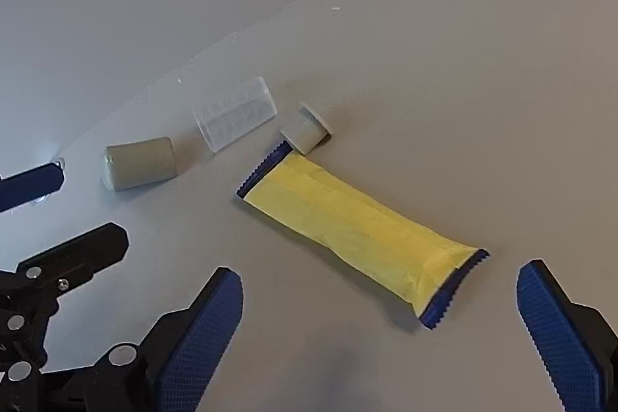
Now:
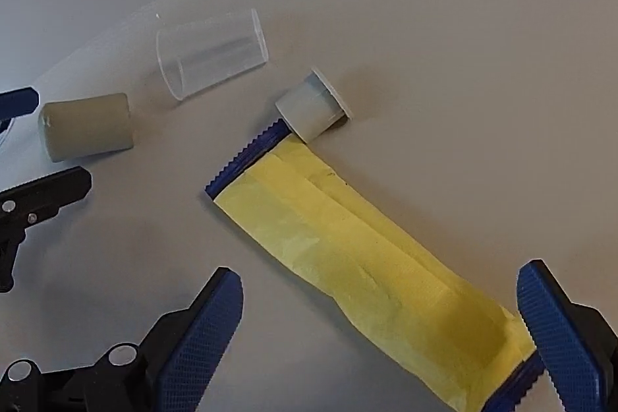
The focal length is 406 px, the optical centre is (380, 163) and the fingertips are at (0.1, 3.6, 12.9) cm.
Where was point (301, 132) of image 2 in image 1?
[300, 148]
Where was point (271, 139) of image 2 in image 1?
[280, 154]
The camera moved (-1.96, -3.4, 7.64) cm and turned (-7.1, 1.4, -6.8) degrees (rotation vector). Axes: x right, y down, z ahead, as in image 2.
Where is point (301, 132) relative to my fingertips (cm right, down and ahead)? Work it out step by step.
Same point in image 1: (300, 148)
Lens distortion: small
With the camera's turn undone = (300, 148) rotated by (7.1, -1.4, 6.8) degrees = (294, 87)
Shift in y = 87 - 132 = -45 px
Pixels from centre = 87 - 163 = -76 px
Depth = (focal length × move down - pixels from centre × move ahead) / shift = (406 × (-3.4) - (-76) × 7.64) / (-45) = (-1380.4 - (-580.64)) / (-45) = -799.76 / (-45) = 17.8 cm
Right of the camera = (x - centre x) × depth / focal length = (301 - 380) × 17.8 / 406 = -3.5 cm
Down from the camera = (y - centre y) × depth / focal length = (132 - 163) × 17.8 / 406 = -1.4 cm
From the fingertips = (right, down, depth) - fingertips = (-3.5, -1.4, 17.8) - (0.1, 3.6, 12.9) = (-3.6, -5.0, 4.9) cm
Between the fingers? no
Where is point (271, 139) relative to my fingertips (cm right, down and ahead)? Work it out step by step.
Same point in image 1: (280, 154)
Lens distortion: small
With the camera's turn undone = (280, 154) rotated by (7.1, -1.4, 6.8) degrees = (273, 90)
Shift in y = 90 - 139 = -49 px
Pixels from centre = 90 - 163 = -73 px
Depth = (focal length × move down - pixels from centre × move ahead) / shift = (406 × (-3.4) - (-73) × 7.64) / (-49) = (-1380.4 - (-557.72)) / (-49) = -822.68 / (-49) = 16.8 cm
Right of the camera ≈ -4.7 cm
Down from the camera ≈ -1.0 cm
From the fingertips = (right, down, depth) - fingertips = (-4.7, -1.0, 16.8) - (0.1, 3.6, 12.9) = (-4.8, -4.6, 3.9) cm
Between the fingers? no
